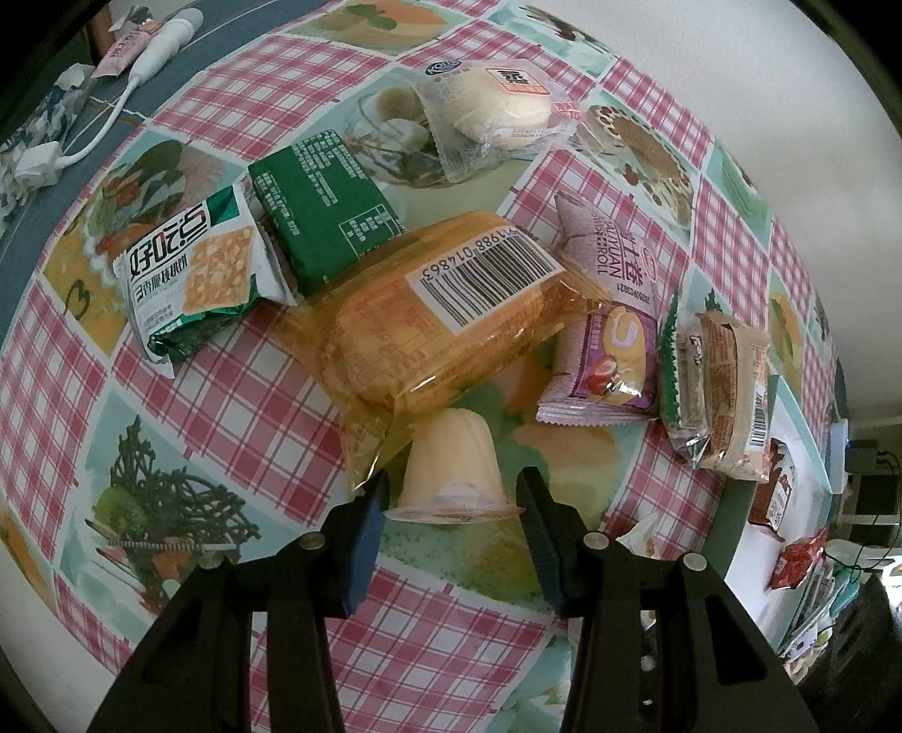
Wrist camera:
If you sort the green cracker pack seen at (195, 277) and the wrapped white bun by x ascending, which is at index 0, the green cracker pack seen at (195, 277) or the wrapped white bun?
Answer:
the green cracker pack
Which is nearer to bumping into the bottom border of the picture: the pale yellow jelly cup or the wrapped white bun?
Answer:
the pale yellow jelly cup
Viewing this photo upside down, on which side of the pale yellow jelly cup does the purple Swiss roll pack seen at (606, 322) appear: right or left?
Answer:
left
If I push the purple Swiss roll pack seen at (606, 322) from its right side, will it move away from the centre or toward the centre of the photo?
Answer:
toward the centre
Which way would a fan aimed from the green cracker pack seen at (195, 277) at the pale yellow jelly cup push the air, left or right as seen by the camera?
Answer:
right
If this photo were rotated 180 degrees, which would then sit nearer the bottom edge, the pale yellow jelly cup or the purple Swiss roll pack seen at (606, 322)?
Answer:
the purple Swiss roll pack
